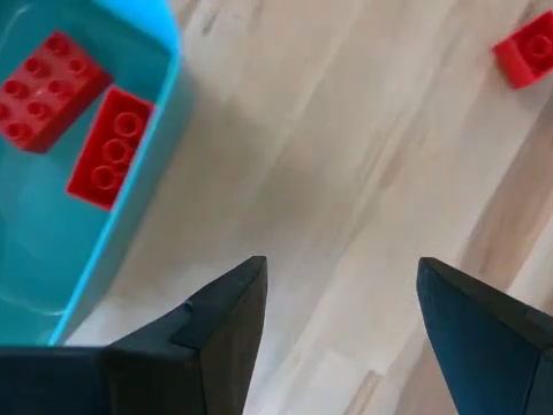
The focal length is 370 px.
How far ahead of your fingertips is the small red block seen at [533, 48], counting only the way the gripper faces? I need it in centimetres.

14.9

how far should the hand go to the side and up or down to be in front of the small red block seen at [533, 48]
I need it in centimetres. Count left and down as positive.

(-12.3, -7.1)

